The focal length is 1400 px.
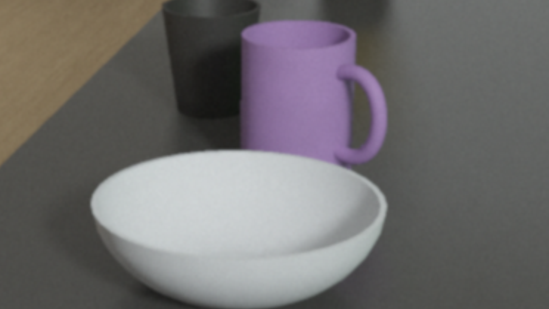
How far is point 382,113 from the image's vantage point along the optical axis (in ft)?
2.923

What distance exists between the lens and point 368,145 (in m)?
0.902

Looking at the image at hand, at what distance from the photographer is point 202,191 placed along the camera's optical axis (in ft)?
2.769

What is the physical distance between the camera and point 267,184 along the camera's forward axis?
0.847m

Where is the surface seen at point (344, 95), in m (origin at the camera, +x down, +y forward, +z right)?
(-0.038, 0.917, 0.045)

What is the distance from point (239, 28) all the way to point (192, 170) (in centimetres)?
21.8

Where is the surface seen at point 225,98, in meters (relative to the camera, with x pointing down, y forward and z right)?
(-0.042, 1.055, -0.037)

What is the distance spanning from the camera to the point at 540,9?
1395mm

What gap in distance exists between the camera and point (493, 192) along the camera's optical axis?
3.043 ft

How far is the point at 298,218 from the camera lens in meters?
0.833

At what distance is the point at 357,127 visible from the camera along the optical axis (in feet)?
3.435

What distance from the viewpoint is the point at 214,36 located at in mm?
1029

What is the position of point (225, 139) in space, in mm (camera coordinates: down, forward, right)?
(-11, 1017, -36)
